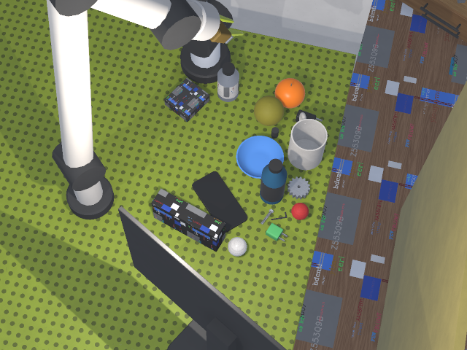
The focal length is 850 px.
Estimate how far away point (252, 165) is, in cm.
199.7
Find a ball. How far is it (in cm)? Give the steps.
Location: (300, 211)
Edge pixels: (294, 217), (306, 204)
Size in the image = √((306 − 294)² + (217 − 204)²) = 18 px
Physical size ≈ 4.0 cm
Depth = focal length × physical size / size in the image = 850 × 4.0 / 18 = 188.9 cm
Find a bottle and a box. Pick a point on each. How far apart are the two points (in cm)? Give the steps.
Bottle: at (273, 182), depth ≈ 185.7 cm
Box: at (187, 99), depth ≈ 204.2 cm
Difference in the image plane ≈ 28.1 cm
Depth difference = 204.2 − 185.7 = 18.5 cm
Straight-line distance = √(difference in the image plane² + depth difference²) = √(28.1² + 18.5²) = 33.6 cm
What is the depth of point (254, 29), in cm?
239.1
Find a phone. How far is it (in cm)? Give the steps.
Location: (220, 200)
Edge pixels: (203, 177), (236, 226)
Size in the image = √((236 − 203)² + (226 − 177)²) = 59 px
Physical size ≈ 14.3 cm
Depth = focal length × physical size / size in the image = 850 × 14.3 / 59 = 206.0 cm
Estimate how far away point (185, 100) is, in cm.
204.0
